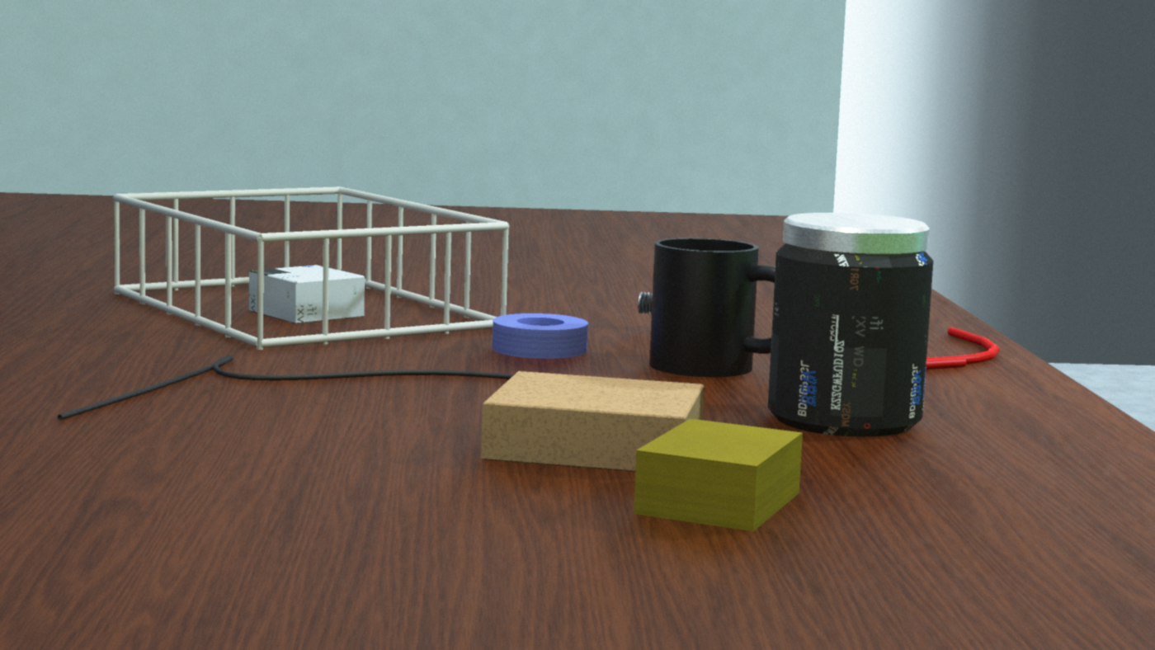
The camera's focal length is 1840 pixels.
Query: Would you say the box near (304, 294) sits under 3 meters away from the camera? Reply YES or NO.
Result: YES.
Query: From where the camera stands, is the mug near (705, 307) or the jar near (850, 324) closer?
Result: The jar.
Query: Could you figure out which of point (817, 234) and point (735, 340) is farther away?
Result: Point (735, 340).
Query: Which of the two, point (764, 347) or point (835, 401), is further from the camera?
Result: Point (764, 347).
